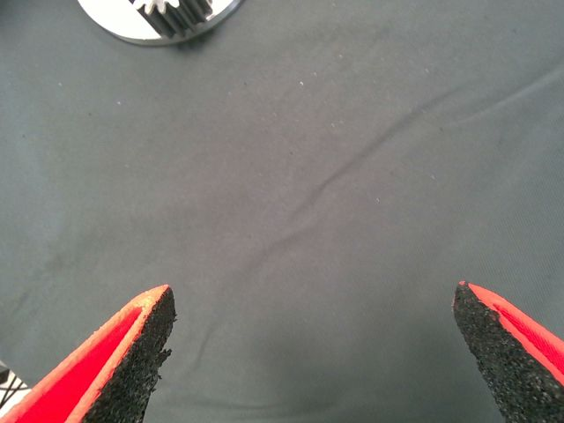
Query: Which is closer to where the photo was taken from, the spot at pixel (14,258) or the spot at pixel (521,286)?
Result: The spot at pixel (521,286)
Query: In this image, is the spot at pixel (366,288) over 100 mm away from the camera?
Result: Yep
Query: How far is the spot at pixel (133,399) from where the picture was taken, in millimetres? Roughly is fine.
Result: 75 mm
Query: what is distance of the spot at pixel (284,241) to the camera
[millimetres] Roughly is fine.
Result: 194 mm
